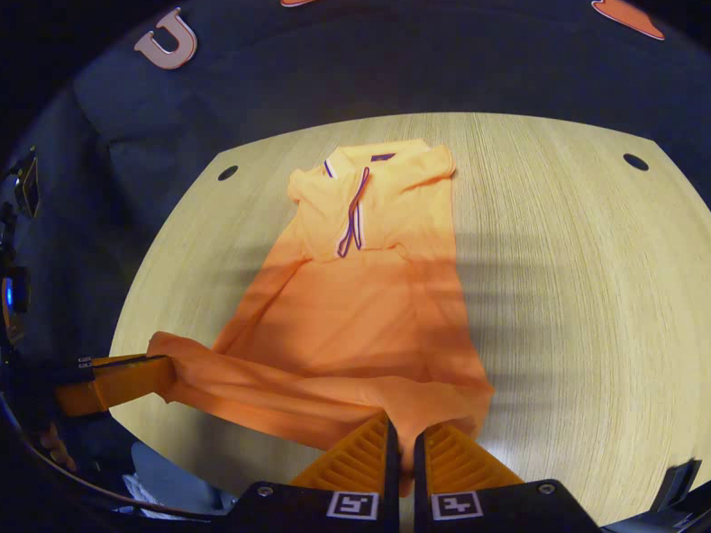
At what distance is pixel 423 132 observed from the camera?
0.48 metres

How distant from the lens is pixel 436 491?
0.07 metres

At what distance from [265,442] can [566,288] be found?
358mm

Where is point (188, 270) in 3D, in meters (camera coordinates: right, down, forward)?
(-0.286, 0.000, 0.436)

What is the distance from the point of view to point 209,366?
0.18 m

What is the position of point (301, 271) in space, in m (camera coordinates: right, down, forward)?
(-0.063, 0.006, 0.334)

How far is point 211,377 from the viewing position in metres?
0.17

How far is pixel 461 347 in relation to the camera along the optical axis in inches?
9.13

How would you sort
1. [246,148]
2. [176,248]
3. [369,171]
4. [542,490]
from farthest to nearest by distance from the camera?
[246,148]
[176,248]
[369,171]
[542,490]

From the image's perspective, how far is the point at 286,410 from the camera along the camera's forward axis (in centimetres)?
15.4

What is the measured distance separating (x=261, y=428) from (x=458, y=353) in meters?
0.17

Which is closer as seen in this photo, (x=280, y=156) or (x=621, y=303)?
(x=621, y=303)

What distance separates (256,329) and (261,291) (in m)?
0.05

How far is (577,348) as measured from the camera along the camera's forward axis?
196 mm

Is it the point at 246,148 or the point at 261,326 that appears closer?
the point at 261,326

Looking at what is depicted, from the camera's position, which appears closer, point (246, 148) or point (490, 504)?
point (490, 504)

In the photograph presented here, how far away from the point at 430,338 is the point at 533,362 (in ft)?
0.33

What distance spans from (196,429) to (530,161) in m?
0.63

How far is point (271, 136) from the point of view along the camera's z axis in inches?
26.07

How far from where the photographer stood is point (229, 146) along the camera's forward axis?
698 mm

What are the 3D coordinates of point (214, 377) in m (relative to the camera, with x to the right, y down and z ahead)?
(-0.104, 0.085, 0.175)

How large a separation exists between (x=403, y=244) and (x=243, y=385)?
0.23 meters

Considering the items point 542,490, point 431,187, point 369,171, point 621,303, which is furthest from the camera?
point 369,171
